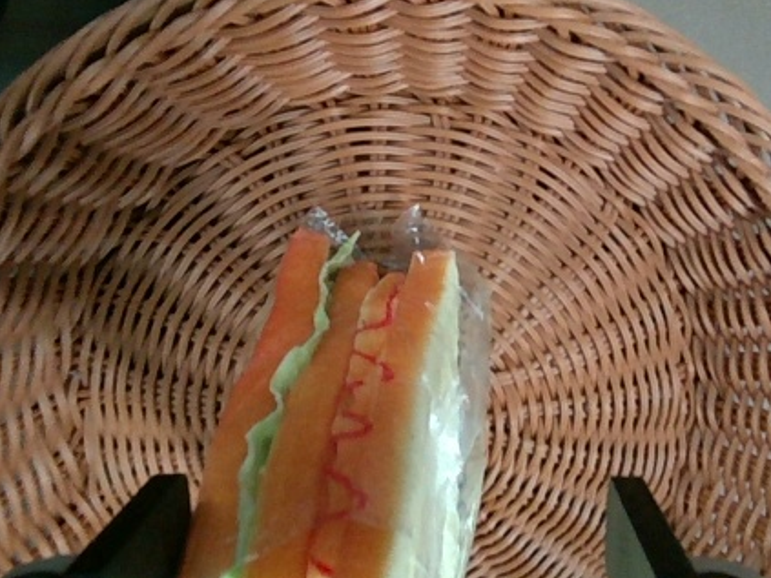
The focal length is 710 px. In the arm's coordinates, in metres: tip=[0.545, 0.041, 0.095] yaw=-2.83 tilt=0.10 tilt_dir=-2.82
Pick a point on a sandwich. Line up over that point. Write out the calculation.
Sandwich: pixel (345, 447)
Where the gripper would land: (404, 491)
Error right in the picture: about -0.013 m
Error up in the picture: about 0.016 m
Picture right, in the arm's axes = (cos(yaw), sin(yaw)) = (cos(-2.83), sin(-2.83)) = (-0.952, -0.307)
Picture up, in the arm's axes = (-sin(yaw), cos(yaw)) = (0.307, -0.952)
Move = error right * picture right + error up * picture up = -0.013 * (-0.952, -0.307) + 0.016 * (0.307, -0.952) = (0.017, -0.011) m
Target = tip + move = (0.545, 0.041) + (0.017, -0.011) = (0.562, 0.030) m
Distance to move = sqrt(0.017^2 + (-0.011)^2) = 0.02025 m
Lined up already (within 0.02 m)? 0.02025 >= 0.02, so no
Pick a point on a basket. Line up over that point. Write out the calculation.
Basket: pixel (635, 183)
Where the gripper would land: (404, 491)
Error right in the picture: about 0.080 m
Error up in the picture: about 0.066 m
Picture right, in the arm's axes = (cos(yaw), sin(yaw)) = (cos(-2.83), sin(-2.83)) = (-0.952, -0.307)
Picture up, in the arm's axes = (-sin(yaw), cos(yaw)) = (0.307, -0.952)
Move = error right * picture right + error up * picture up = 0.080 * (-0.952, -0.307) + 0.066 * (0.307, -0.952) = (-0.056, -0.087) m
Target = tip + move = (0.545, 0.041) + (-0.056, -0.087) = (0.489, -0.046) m
Distance to move = sqrt((-0.056)^2 + (-0.087)^2) = 0.103 m
Lined up already (within 0.02 m)? 0.103 >= 0.02, so no
